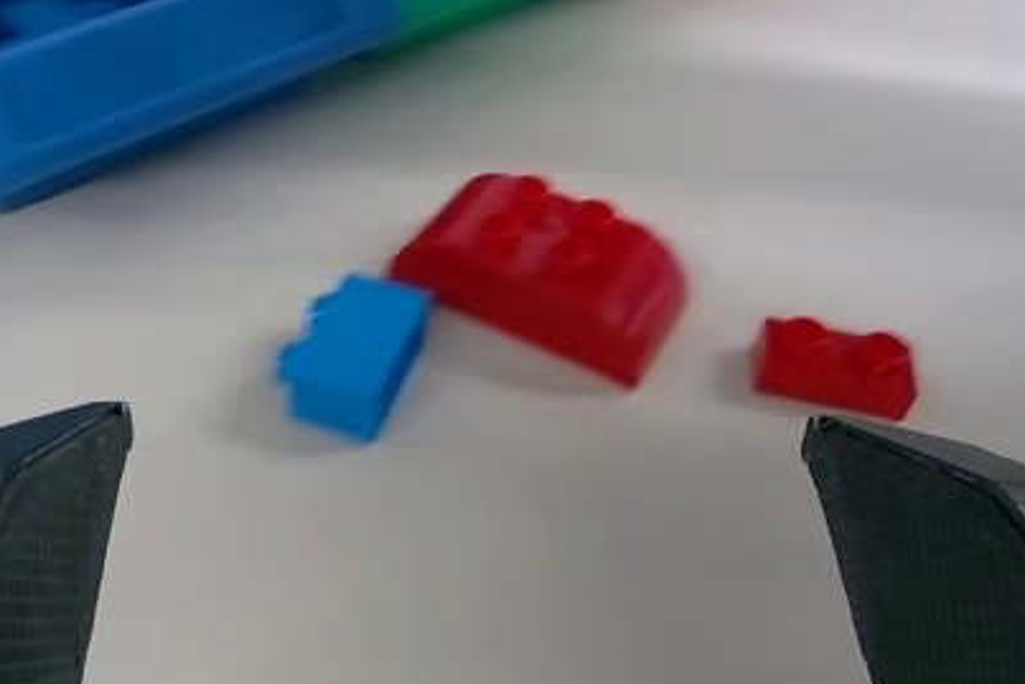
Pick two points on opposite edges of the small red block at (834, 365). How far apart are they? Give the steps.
Actual span ~ 3.2 cm
Edge pixels: (755, 350), (915, 381)
Span in pixels = sqrt((915 - 755)**2 + (381 - 350)**2) = 163 px
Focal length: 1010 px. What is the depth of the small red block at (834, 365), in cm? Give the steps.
Distance = focal length * actual span / span in pixels = 1010 * 3.2 / 163 = 19.8 cm
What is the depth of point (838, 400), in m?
0.212
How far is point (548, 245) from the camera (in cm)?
22.2
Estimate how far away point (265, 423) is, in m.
0.208
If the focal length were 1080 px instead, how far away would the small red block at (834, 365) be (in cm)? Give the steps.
Distance = focal length * actual span / span in pixels = 1080 * 3.2 / 163 = 21.2 cm
